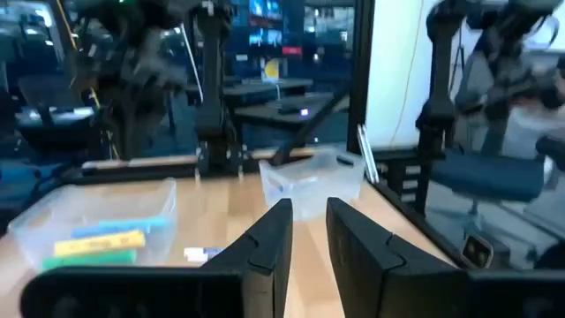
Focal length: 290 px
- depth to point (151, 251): 42.3 centimetres
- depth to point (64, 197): 50.1 centimetres
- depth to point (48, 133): 184.3 centimetres
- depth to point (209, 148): 73.6 centimetres
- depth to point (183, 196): 63.9 centimetres
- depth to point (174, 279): 3.4 centimetres
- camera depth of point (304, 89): 162.0 centimetres
